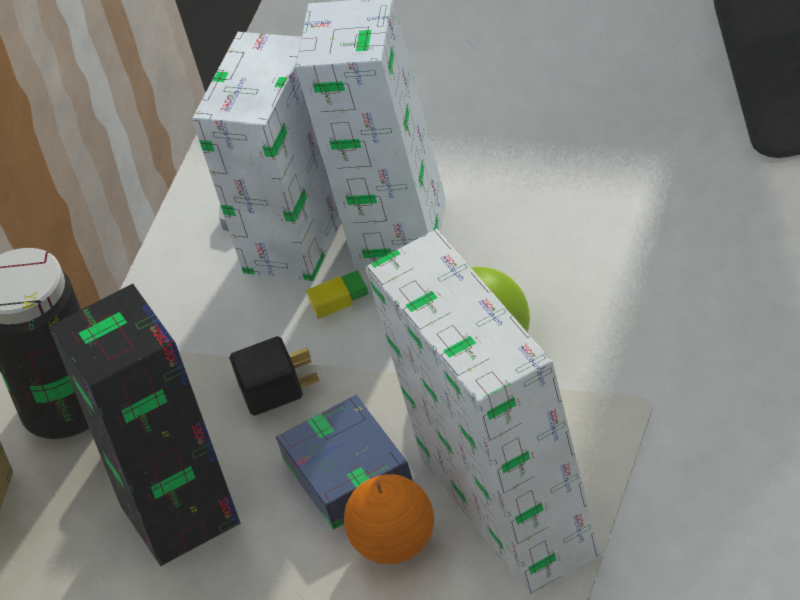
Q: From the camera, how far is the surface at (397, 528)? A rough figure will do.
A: Around 2.3 metres.
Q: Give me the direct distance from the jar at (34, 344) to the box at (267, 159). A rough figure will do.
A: Around 0.2 metres.
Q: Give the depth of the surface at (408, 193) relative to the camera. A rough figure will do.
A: Around 2.5 metres.
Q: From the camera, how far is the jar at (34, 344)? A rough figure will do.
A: Around 2.4 metres.
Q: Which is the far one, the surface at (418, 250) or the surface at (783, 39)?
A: The surface at (783, 39).
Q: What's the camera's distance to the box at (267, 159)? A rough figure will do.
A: Around 2.5 metres.
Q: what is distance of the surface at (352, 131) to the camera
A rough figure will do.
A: Around 2.5 metres.
